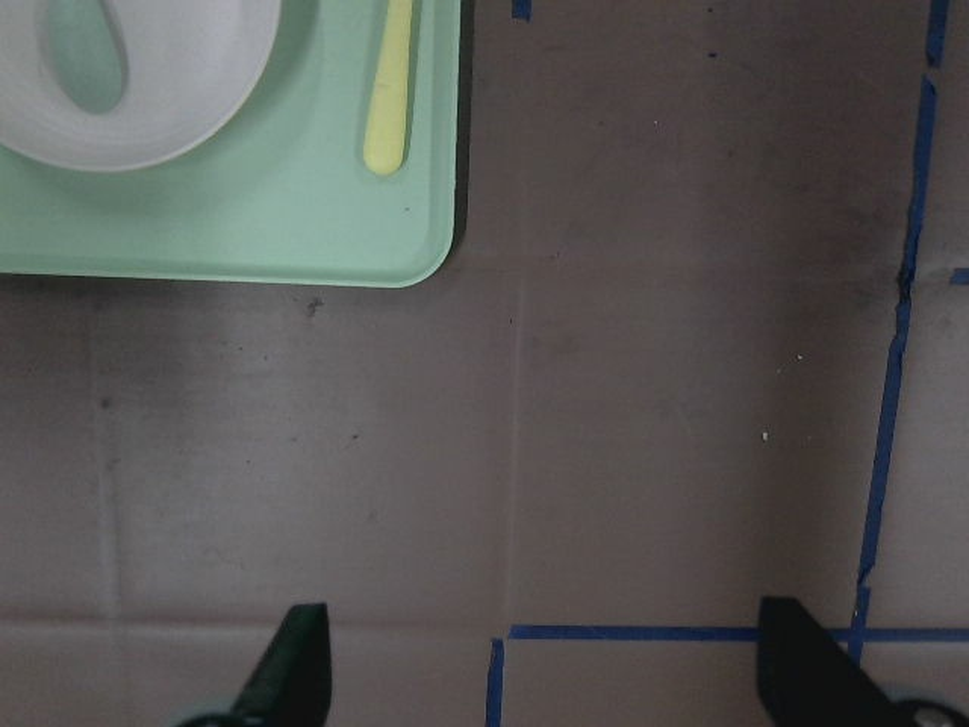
the spoon located at (85,46) side-to-side offset from the gripper axis (millimeters): left: 229
the spoon located at (85,46) along-axis offset from the jaw tips (millimeters): 233
